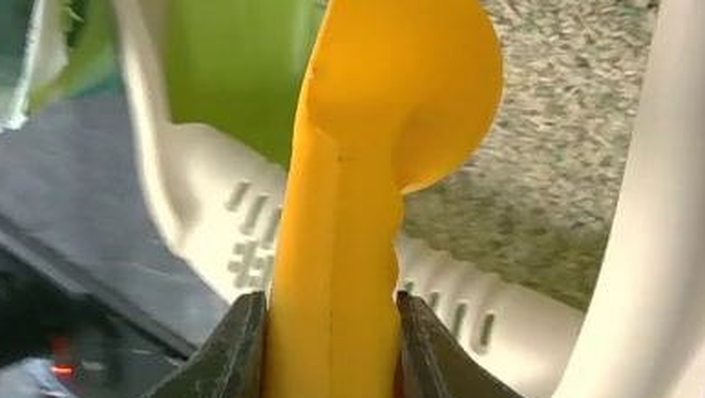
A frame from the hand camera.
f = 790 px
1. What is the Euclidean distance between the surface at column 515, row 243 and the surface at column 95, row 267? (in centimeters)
It comes to 39.6 centimeters.
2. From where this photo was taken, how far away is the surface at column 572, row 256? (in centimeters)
The surface at column 572, row 256 sits about 32.5 centimeters away.
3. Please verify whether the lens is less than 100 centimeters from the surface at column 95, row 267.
yes
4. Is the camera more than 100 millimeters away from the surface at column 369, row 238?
yes
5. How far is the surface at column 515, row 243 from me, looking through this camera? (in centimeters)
Its depth is about 34.3 centimeters.
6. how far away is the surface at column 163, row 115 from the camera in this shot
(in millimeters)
354 millimeters or so.
